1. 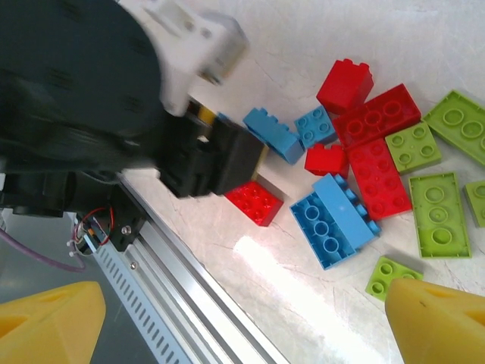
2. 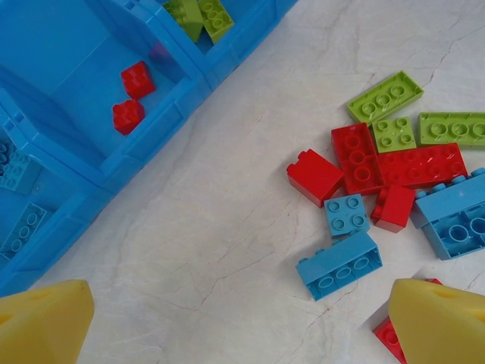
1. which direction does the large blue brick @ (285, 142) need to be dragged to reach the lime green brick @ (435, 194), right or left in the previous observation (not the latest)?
Right.
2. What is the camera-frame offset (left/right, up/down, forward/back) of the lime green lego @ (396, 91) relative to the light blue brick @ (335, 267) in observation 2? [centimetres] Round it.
Right: 8cm, up: 15cm, forward: 6cm.
